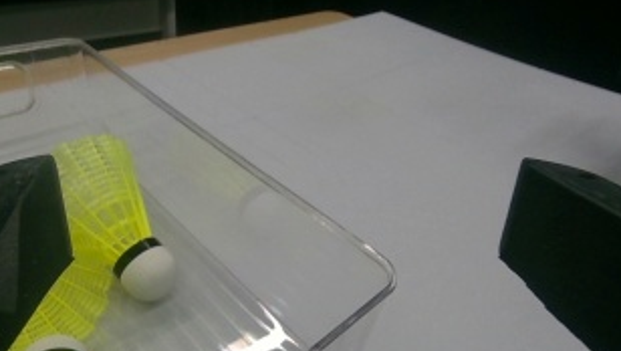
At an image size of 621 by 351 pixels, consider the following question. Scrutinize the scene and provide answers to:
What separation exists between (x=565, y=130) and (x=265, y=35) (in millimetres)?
371

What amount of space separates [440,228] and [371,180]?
62mm

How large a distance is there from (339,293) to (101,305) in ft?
0.37

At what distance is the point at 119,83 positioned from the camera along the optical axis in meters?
0.24

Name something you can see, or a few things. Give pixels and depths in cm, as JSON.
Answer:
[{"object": "shuttlecock", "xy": [109, 208], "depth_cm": 20.2}]

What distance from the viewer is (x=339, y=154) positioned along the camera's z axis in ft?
1.17

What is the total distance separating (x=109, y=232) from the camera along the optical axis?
0.20 meters

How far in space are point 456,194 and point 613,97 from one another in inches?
14.14

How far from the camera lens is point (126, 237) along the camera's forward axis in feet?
0.66

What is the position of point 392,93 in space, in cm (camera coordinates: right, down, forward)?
(8.4, -8.5, 47.8)

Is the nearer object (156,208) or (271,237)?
(271,237)

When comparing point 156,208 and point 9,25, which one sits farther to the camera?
point 9,25

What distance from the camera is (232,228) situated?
0.705 ft

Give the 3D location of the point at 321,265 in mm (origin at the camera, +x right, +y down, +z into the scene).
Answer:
(4, 37, 178)

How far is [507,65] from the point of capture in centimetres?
61.9

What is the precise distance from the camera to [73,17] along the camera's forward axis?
1.49m

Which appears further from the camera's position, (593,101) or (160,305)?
(593,101)

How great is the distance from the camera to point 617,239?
0.230ft
